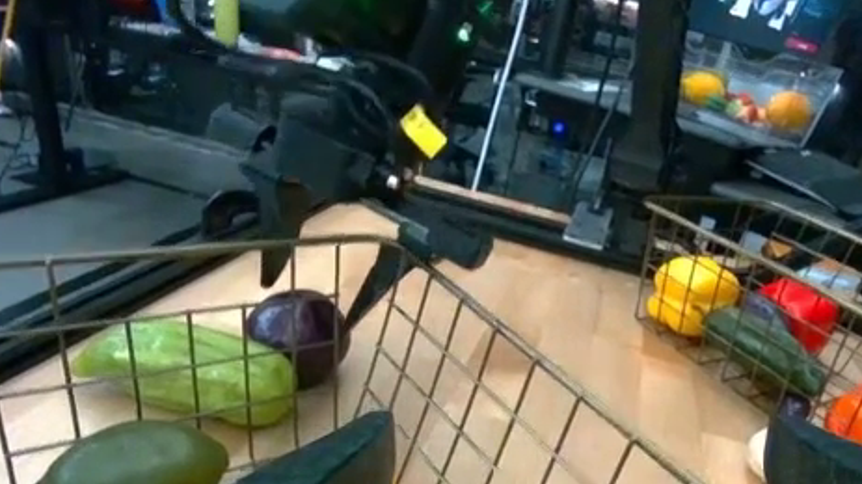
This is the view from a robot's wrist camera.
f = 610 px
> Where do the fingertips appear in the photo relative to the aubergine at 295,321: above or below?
below
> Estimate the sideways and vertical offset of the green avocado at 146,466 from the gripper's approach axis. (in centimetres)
left by 17.5cm, down by 9.2cm
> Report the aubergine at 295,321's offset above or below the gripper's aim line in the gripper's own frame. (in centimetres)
down by 7.2cm
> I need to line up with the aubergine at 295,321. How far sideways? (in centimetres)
left by 15.5cm
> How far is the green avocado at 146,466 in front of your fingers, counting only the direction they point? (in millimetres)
roughly 134mm
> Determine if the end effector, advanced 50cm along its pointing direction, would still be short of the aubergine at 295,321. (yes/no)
no
